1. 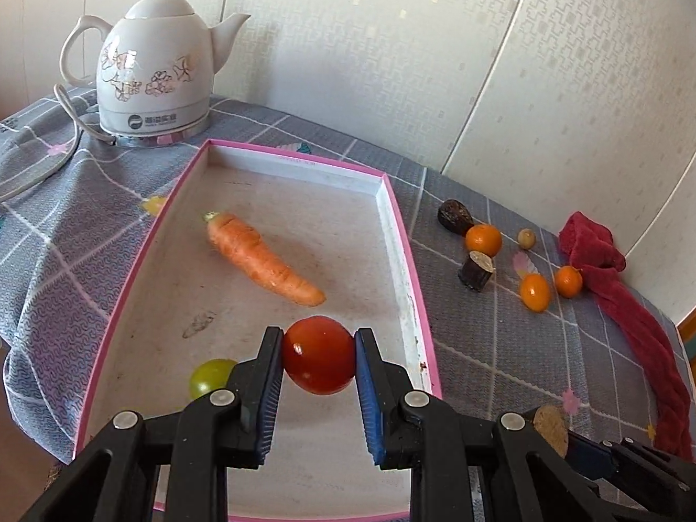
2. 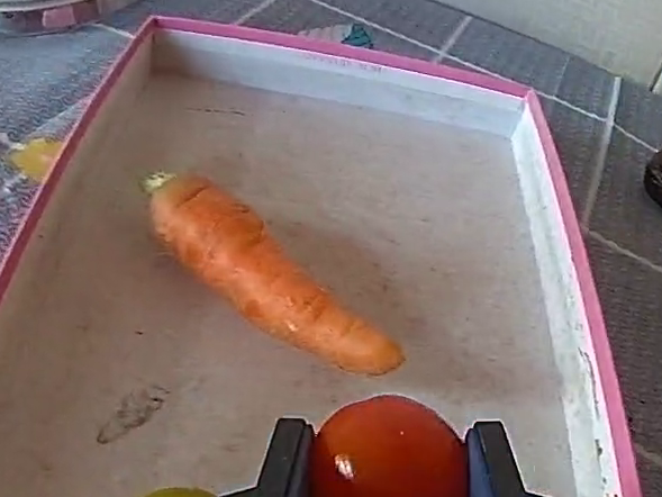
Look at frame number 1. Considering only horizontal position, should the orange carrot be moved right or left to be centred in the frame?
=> right
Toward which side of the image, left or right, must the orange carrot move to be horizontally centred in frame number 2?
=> right
